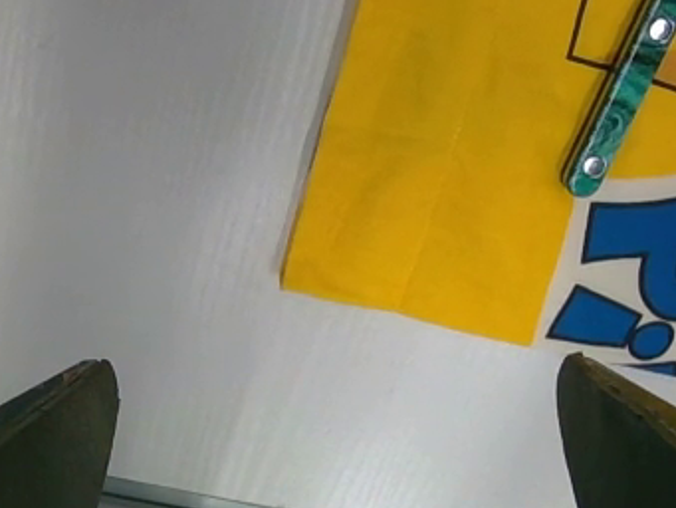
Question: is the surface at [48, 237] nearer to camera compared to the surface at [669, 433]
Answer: No

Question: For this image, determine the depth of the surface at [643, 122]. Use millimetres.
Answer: 259

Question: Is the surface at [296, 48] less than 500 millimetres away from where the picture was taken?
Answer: Yes

